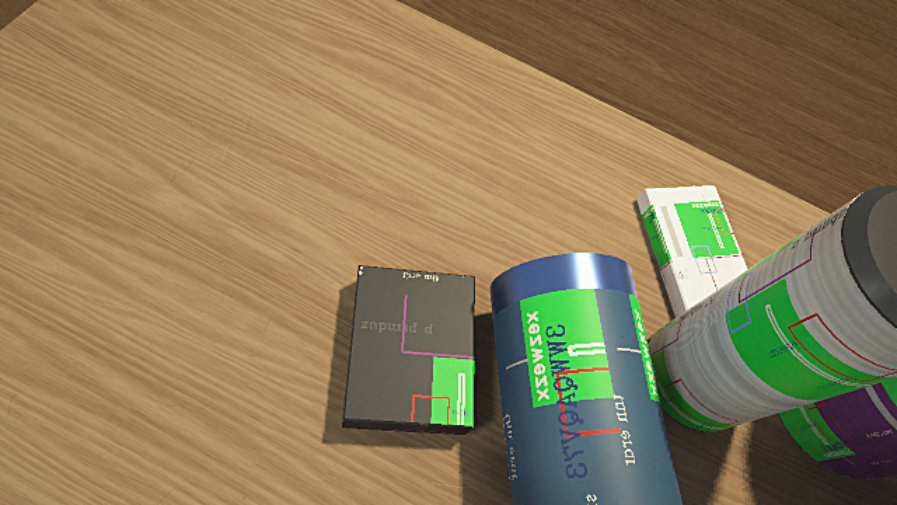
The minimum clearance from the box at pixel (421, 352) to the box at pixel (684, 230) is 102 millimetres.
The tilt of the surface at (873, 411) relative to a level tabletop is 90°.
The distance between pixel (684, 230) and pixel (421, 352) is 154 millimetres.
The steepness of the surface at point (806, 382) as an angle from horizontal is 90°.
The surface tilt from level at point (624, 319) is 24°.
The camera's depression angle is 63°.
